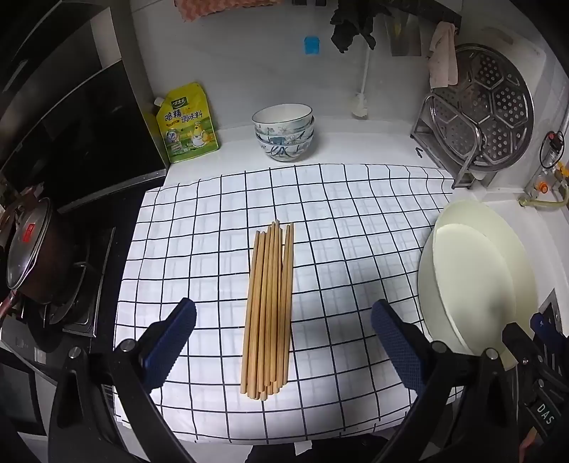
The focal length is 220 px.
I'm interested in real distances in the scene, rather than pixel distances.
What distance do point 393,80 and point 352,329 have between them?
21.65 inches

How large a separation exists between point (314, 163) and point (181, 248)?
0.305 m

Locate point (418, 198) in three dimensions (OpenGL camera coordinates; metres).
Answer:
(0.273, 0.081, -0.377)

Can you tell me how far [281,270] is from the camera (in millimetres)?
306

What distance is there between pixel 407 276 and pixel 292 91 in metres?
0.440

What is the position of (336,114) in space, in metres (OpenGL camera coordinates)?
(0.132, 0.309, -0.468)

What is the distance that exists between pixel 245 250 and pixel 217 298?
0.085 meters

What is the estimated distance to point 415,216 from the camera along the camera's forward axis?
0.355m

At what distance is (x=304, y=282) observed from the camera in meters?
0.298

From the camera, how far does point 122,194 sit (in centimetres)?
42.0

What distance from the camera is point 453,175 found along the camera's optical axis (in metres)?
0.384

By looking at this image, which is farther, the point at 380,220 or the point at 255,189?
the point at 255,189

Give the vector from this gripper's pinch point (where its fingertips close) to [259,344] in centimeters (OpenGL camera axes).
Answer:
(-3.0, -9.8, -11.8)

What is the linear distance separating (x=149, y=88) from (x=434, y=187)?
0.662 metres

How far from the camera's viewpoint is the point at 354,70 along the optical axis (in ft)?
1.191

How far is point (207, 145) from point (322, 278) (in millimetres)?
391

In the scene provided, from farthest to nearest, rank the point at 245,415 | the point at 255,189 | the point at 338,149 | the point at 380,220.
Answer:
1. the point at 338,149
2. the point at 255,189
3. the point at 380,220
4. the point at 245,415

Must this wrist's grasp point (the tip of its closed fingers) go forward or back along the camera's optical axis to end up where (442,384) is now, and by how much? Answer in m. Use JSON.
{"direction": "back", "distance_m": 0.089}

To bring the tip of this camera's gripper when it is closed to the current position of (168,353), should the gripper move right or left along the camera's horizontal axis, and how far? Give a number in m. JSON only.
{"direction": "left", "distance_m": 0.046}

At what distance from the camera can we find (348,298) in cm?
28.3

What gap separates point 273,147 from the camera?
1.266ft

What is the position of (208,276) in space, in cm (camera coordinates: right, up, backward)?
(-11.2, -5.5, -30.5)

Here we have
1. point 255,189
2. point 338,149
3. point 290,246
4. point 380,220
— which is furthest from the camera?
point 338,149

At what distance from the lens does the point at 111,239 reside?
13.70 inches

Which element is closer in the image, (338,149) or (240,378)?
(240,378)

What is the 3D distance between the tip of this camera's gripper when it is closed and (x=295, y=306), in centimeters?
16.1

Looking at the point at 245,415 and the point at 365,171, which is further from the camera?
the point at 365,171
